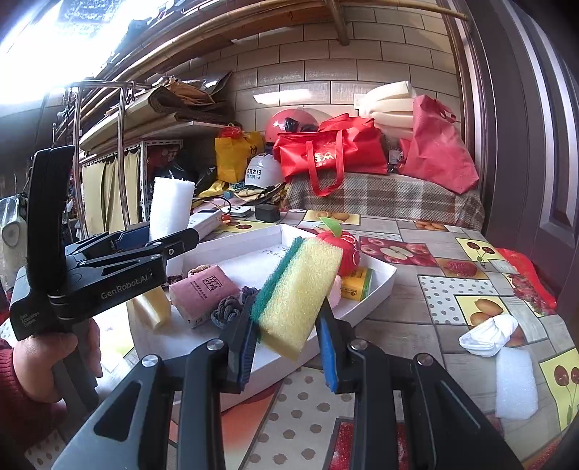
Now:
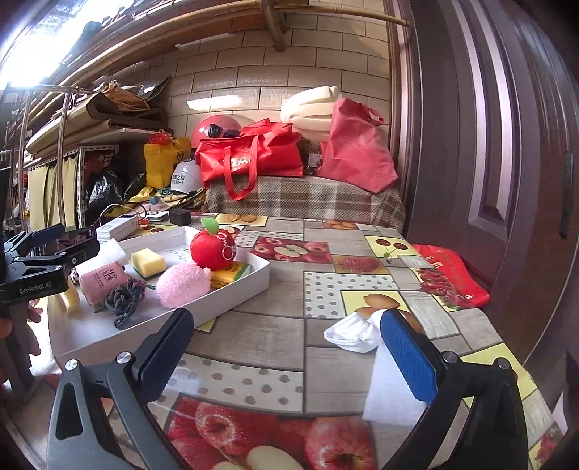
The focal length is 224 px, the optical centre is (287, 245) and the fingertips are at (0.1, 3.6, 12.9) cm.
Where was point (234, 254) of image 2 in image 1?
[359, 258]
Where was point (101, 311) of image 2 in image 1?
[202, 326]
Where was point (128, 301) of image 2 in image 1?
[241, 314]
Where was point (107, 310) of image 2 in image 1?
[210, 326]
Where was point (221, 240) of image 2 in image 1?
[350, 244]
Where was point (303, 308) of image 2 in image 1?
[429, 314]
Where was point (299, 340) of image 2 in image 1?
[436, 347]
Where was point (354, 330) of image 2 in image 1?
[487, 335]
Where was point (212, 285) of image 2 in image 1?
[341, 293]
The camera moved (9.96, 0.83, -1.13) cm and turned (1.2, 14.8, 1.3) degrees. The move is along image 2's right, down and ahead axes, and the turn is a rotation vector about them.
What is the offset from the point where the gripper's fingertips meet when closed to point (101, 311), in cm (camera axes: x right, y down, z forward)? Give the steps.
Match in image 1: (202, 326)
Lens distortion: too large to triangulate
Depth ≈ 20.8 cm
Right of the camera ≈ -24.5 cm
Down from the camera ≈ 8.8 cm
Offset = (right, down, depth) - fingertips = (-24.5, 8.8, 20.8) - (0.1, 3.6, 12.9) = (-24.6, 5.2, 7.9) cm
Between the fingers? no
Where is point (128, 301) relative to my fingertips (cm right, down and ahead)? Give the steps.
Match in image 1: (241, 314)
Lens distortion: too large to triangulate
Depth ≈ 22.4 cm
Right of the camera ≈ -20.0 cm
Down from the camera ≈ 7.1 cm
Offset = (right, down, depth) - fingertips = (-20.0, 7.1, 22.4) - (0.1, 3.6, 12.9) = (-20.1, 3.5, 9.5) cm
Between the fingers? no
